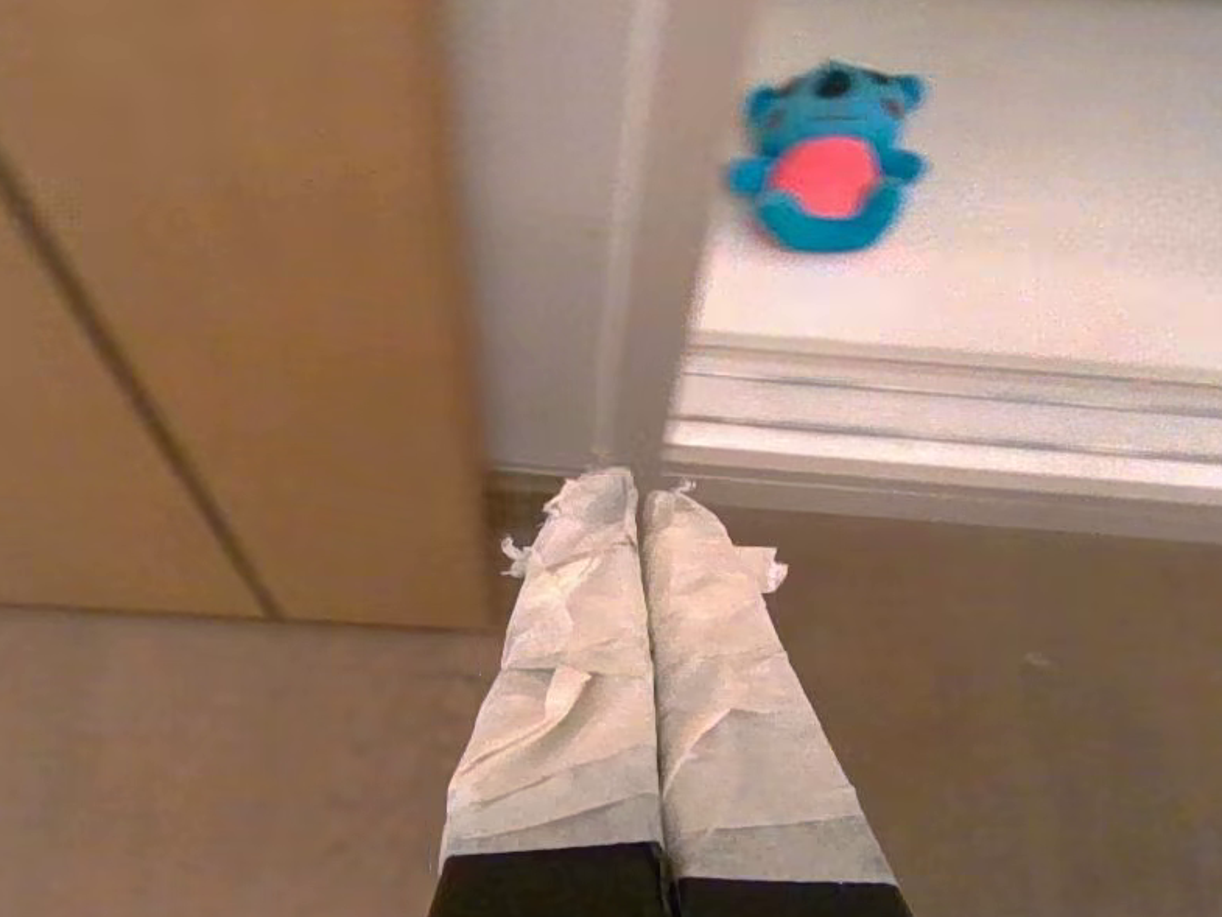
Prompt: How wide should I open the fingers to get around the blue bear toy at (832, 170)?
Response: 0.138 metres.

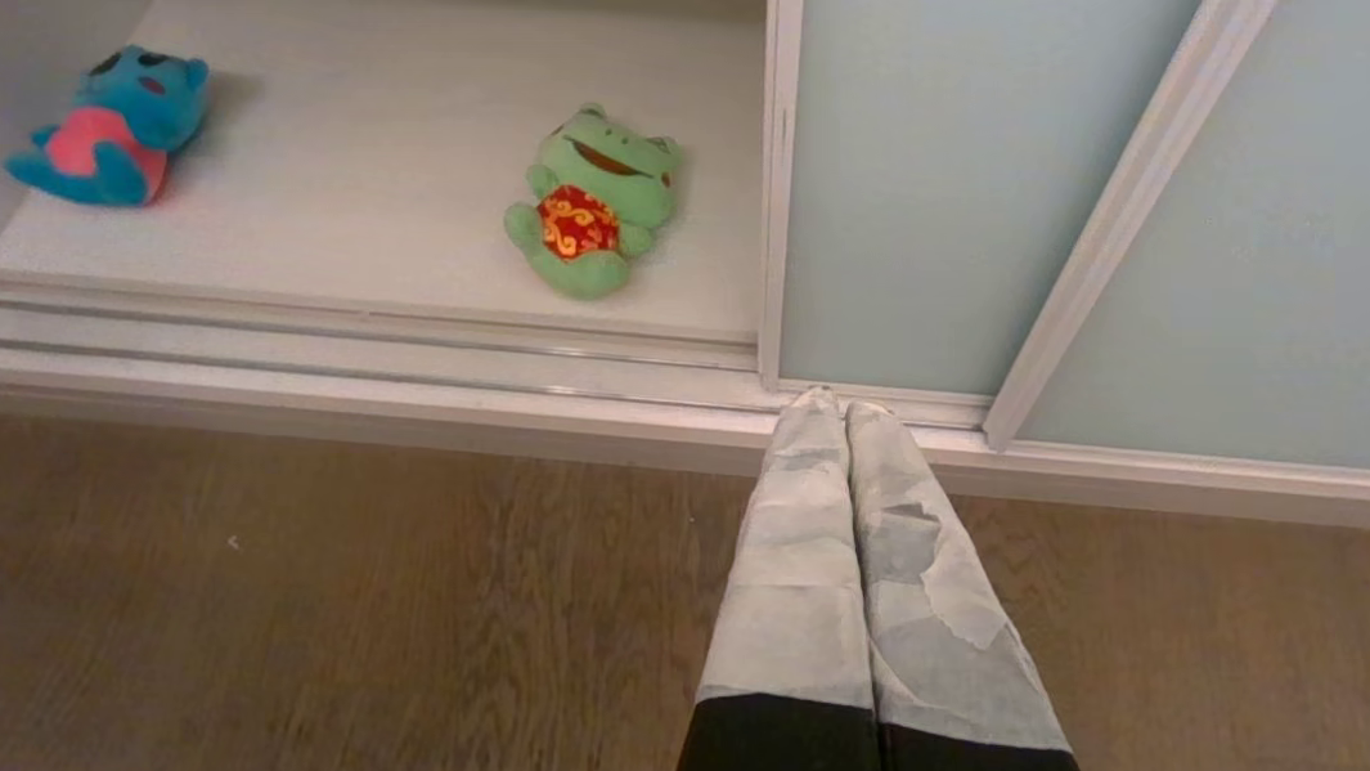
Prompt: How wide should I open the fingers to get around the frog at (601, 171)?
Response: 0.125 metres.

